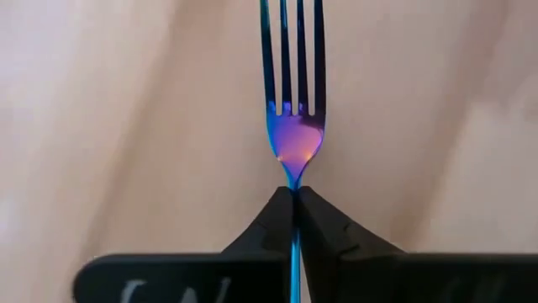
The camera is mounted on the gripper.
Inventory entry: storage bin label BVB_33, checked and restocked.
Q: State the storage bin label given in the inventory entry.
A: The storage bin label is BVB_33.
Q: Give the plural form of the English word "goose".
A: The plural of "goose" is "geese".
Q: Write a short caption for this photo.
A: Gripper holding a utensil
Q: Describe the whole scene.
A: A black gripper at the bottom of the view is closed around the handle of a shiny fork with blue and purple tones, its tines pointing up. Behind it is a pale, wood-toned surface that looks blurry.
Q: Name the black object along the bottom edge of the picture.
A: It looks like the black jaws of a gripper, meeting near the middle.
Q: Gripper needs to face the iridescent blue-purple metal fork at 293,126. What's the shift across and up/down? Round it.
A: Shift it 0 cm left and 3 cm up.
